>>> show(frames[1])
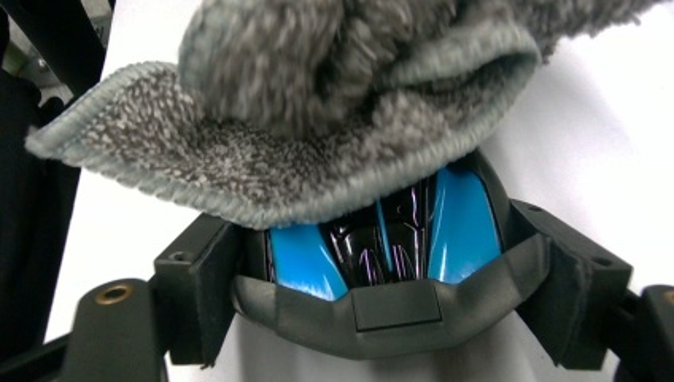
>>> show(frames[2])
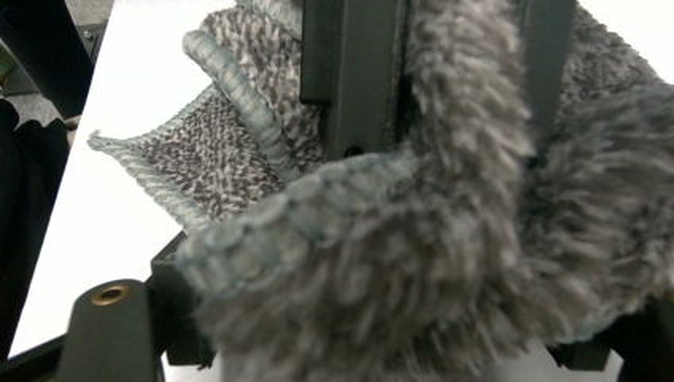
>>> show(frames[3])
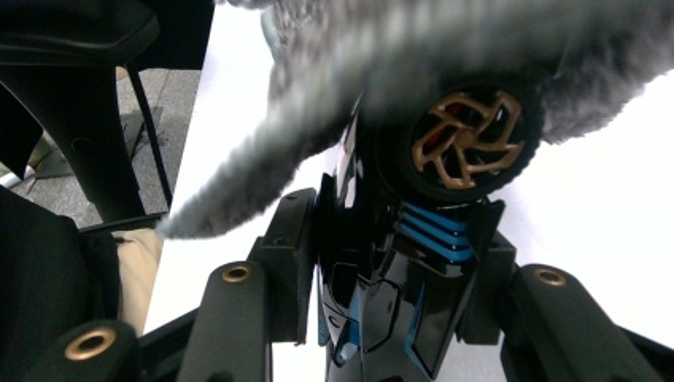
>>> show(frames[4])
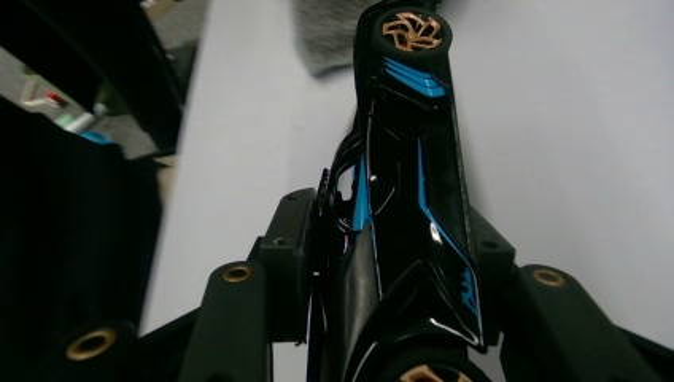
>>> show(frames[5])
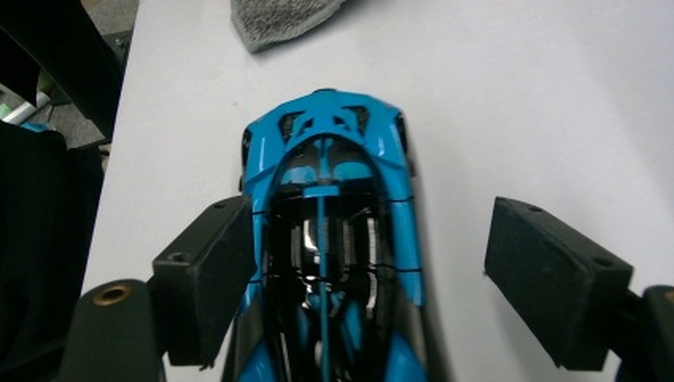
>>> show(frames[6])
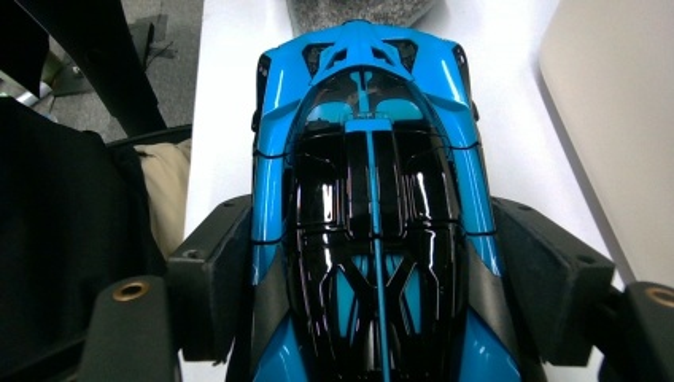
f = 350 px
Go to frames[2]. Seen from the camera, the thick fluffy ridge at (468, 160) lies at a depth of 47 mm.
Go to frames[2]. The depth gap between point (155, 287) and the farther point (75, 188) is 58 mm.
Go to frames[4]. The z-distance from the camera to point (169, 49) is 1370 mm.
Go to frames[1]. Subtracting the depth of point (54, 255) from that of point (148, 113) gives -104 mm.
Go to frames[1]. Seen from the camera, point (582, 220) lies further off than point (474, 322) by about 48 mm.
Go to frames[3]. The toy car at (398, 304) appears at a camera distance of 75 mm.
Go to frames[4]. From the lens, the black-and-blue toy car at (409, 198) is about 76 mm away.
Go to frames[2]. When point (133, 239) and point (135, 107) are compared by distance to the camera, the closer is point (133, 239).
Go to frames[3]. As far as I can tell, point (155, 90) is 1473 mm from the camera.
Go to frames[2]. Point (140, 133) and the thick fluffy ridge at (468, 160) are 125 mm apart.
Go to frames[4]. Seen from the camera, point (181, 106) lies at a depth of 475 mm.
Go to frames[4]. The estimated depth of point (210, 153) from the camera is 185 mm.
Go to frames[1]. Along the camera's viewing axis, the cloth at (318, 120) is 79 mm out.
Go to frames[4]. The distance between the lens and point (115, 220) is 241 mm.
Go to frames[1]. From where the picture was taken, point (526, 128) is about 128 mm away.
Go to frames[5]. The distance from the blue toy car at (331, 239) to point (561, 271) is 63 mm.
